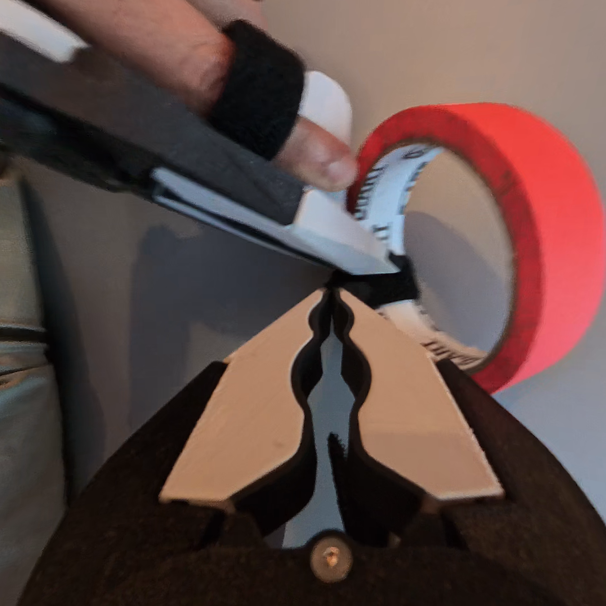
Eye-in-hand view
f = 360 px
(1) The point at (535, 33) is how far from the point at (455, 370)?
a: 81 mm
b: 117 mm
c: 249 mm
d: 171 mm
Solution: d
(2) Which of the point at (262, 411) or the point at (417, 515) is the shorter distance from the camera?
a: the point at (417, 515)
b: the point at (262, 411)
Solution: a
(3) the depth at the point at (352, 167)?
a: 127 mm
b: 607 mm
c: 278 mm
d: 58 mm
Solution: a
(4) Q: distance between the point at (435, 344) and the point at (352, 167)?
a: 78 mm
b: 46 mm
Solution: a
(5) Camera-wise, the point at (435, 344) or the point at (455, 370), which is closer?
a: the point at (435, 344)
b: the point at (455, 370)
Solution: b
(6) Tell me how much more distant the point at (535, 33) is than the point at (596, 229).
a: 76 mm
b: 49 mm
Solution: a
